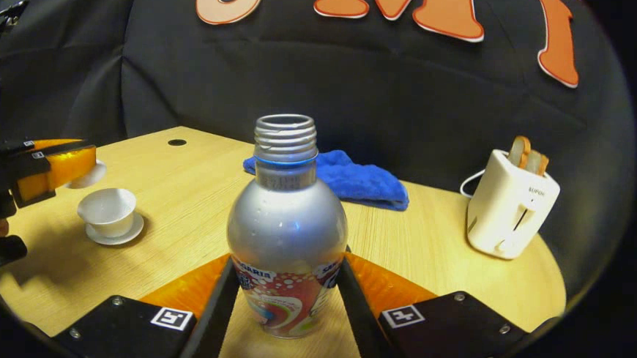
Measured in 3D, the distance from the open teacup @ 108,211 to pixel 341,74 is 52.6 cm.
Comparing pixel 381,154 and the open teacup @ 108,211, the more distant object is pixel 381,154.
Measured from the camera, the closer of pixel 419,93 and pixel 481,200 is pixel 481,200.
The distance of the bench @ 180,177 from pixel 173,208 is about 13.4 cm.
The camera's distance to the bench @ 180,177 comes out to 44.1 cm.
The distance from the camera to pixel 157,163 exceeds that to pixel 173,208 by 15.4 cm.
